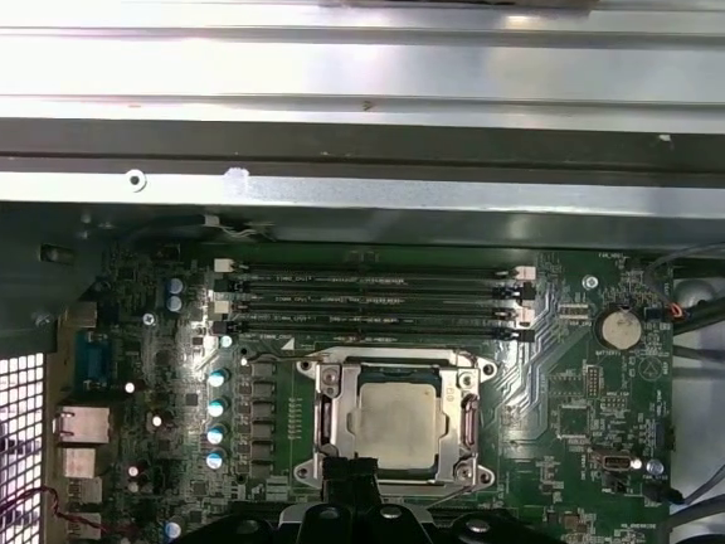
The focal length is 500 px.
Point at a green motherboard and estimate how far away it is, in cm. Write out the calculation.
Location: (214, 335)
Endpoints: (112, 409), (670, 405)
Span in the image = √((670 - 112)² + (409 - 405)²) = 558 px
Actual span ≈ 28.2 cm
Depth = focal length · actual span / span in the image = 500 · 28.2 / 558 = 25.3 cm
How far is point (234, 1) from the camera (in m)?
0.285
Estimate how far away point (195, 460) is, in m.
0.258
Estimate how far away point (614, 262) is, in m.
0.257
